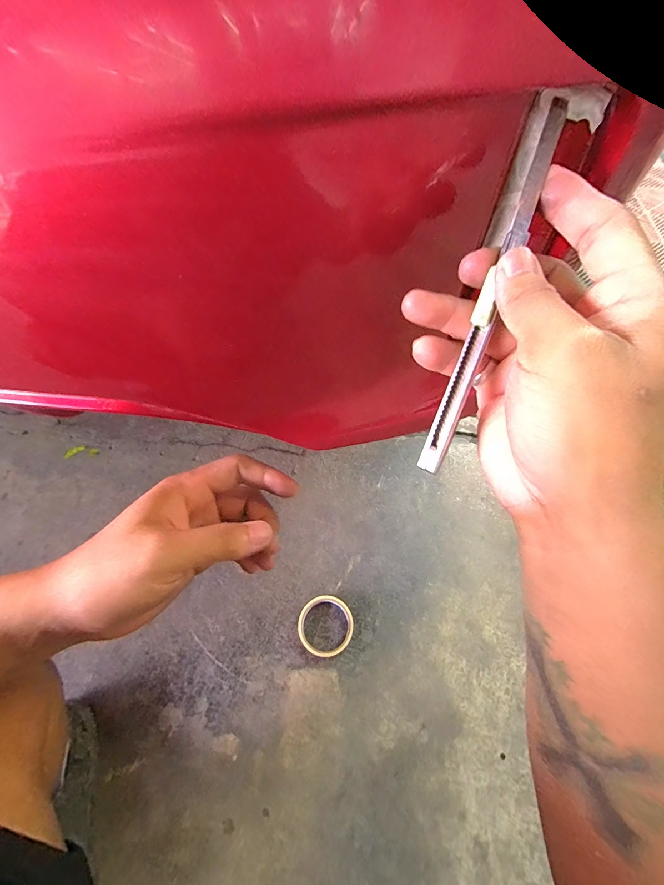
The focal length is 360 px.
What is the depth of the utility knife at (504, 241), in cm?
17.9
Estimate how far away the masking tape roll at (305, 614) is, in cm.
60.5
